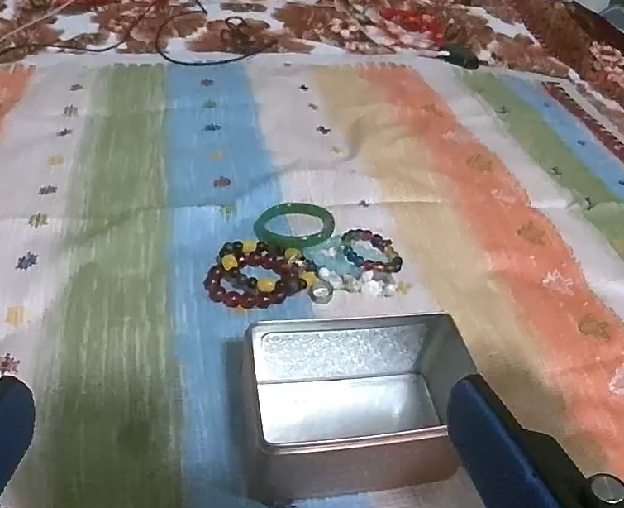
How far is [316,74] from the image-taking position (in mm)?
780

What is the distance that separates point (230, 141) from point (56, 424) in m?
0.400

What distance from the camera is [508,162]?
659 millimetres

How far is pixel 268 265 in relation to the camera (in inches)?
17.78

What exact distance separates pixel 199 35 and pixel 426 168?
0.511 metres

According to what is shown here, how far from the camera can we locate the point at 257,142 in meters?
0.606

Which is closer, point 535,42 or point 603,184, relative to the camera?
point 603,184

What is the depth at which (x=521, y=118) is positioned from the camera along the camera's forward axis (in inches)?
30.72

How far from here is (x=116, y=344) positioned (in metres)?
0.358

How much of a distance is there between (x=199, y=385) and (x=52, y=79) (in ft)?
1.882

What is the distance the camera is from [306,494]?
289 mm

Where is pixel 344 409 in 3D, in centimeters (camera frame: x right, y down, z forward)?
(2.5, 11.1, 35.2)

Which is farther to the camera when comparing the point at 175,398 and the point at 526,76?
the point at 526,76

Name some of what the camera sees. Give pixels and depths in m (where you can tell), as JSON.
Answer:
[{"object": "dark red beaded bracelet", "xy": [249, 277]}, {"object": "multicolour beaded bracelet", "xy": [370, 251]}, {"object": "green bangle", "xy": [298, 224]}, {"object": "open silver tin box", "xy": [344, 399], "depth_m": 0.359}]

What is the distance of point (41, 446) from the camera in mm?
283

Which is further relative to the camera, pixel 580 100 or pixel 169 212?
pixel 580 100

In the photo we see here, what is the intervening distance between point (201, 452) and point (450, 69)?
810 mm

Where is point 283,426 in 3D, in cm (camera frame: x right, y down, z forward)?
(-1.7, 11.8, 33.6)
